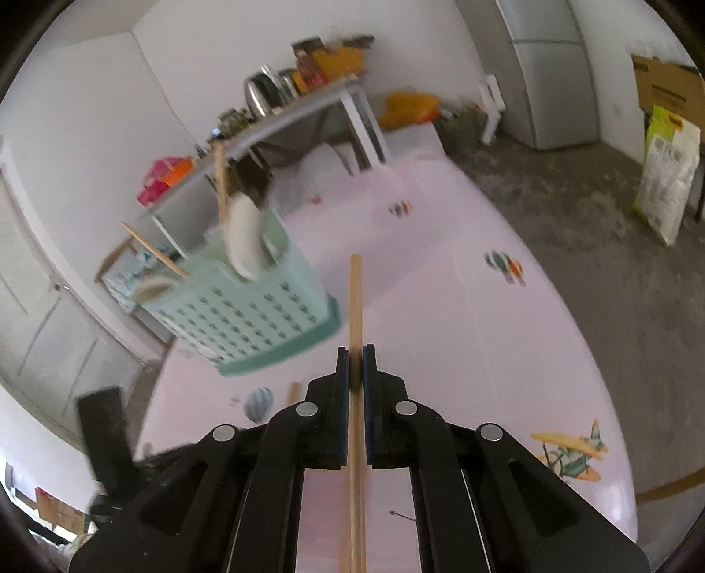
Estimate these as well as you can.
What is the distance between the spot at column 475, row 174 and the spot at column 496, row 108, measured point to point in meters? A rough figure will do. Answer: 0.7
Measure the straight-line distance from the spot at column 226, row 399 to the spot at column 263, row 105. Use meters. A rough figure will do. Answer: 1.0
Give me the depth of the spot at column 333, row 127. Use meters. A rough figure will do. Answer: 1.6
How far back from the lens is the spot at column 496, row 108 in meters? A rough figure will do. Answer: 1.4
Report the depth difference of the spot at column 146, row 219 with respect to the spot at column 226, row 399. Use meters. A rough figure will do. Answer: 1.1
